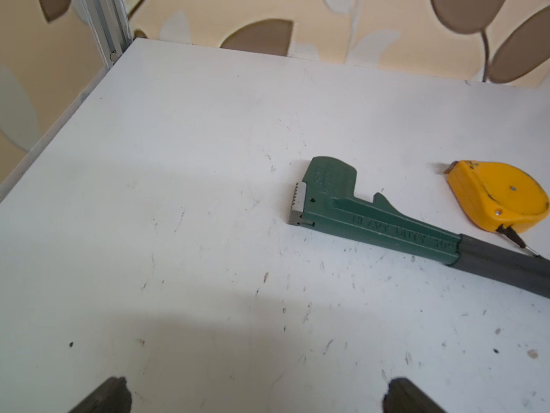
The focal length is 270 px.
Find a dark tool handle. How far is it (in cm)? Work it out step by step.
Pixel: (538, 279)
Edges: (535, 293), (546, 259)
Size in pixels = sqrt((546 - 535)**2 + (293 - 259)**2) = 36 px
True size ~ 2.5 cm
Depth = focal length * true size / size in pixels = 270 * 2.5 / 36 = 18.8 cm
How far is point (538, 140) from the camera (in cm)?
28.2
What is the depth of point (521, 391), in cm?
15.2
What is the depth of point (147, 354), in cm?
15.2
